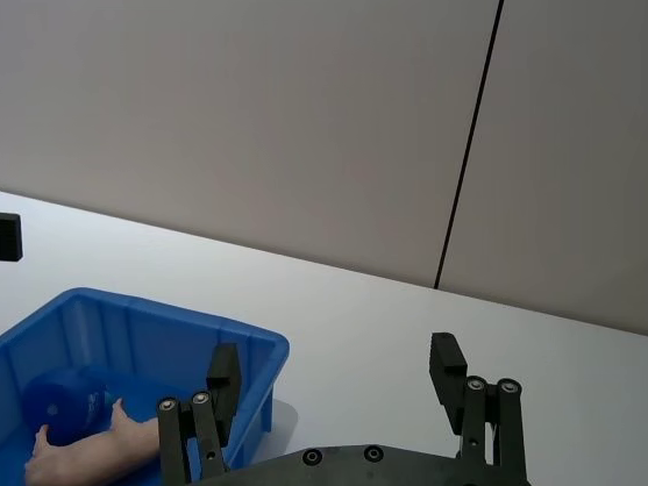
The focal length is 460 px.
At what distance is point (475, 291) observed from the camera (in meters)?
0.53

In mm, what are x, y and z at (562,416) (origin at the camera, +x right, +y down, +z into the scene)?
(194, 142, 373)

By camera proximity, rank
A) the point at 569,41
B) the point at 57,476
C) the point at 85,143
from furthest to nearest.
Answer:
1. the point at 85,143
2. the point at 569,41
3. the point at 57,476

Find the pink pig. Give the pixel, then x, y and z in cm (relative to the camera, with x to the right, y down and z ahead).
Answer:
(73, 463), at (-14.7, 12.9, 26.7)

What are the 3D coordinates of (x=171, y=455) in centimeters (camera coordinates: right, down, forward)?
(-4.3, 6.0, 12.9)

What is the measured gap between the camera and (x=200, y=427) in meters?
0.14

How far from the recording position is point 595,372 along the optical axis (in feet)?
1.40

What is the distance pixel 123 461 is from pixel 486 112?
421 mm

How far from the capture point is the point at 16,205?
61.5 cm

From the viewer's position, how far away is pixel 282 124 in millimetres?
512

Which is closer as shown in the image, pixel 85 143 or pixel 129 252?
pixel 129 252

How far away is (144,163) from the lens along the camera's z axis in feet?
1.90

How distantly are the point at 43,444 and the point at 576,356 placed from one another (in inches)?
17.62

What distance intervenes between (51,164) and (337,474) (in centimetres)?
65.2

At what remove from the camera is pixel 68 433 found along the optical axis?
299mm

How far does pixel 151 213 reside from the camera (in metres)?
0.61

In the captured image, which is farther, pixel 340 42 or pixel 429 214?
pixel 429 214

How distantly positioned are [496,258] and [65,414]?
425 mm
